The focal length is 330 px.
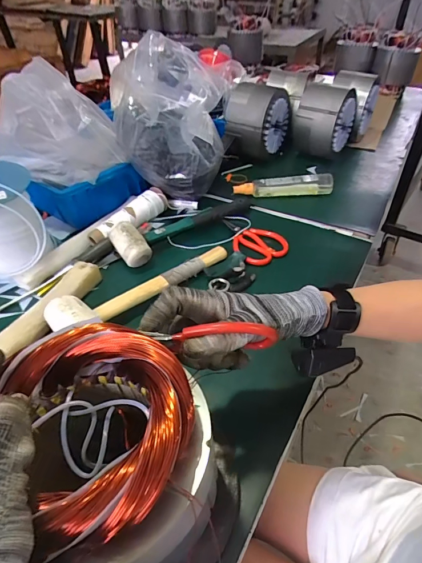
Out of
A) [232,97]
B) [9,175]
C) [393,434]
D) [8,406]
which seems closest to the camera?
[8,406]

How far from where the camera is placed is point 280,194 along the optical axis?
73.8 centimetres

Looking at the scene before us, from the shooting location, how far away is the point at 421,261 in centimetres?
157.3

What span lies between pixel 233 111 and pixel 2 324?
66.1cm

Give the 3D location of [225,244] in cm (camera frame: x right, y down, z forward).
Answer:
(3.0, -6.3, 61.4)

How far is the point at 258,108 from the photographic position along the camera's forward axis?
797 mm

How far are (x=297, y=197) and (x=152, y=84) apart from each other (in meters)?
0.344

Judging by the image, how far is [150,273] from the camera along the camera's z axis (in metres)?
0.603

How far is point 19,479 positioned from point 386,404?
48.01 inches

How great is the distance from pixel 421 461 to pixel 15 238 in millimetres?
1221

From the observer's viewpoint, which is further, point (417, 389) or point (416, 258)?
point (416, 258)

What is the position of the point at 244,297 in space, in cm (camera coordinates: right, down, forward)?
(3.1, 1.6, 29.6)

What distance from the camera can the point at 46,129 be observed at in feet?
1.942

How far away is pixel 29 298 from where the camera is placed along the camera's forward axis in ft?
1.807

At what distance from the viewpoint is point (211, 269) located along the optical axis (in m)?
0.572

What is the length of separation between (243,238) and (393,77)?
43.06 inches

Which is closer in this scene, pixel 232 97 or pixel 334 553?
pixel 334 553

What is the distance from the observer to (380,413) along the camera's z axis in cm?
106.9

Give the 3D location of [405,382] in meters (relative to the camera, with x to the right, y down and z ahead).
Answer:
(0.695, 0.362, 1.094)

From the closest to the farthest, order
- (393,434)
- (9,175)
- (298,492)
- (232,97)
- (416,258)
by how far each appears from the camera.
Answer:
(298,492) → (9,175) → (232,97) → (393,434) → (416,258)

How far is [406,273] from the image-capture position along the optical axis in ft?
5.232

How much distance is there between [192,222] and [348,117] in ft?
1.660

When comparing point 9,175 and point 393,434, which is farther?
point 393,434
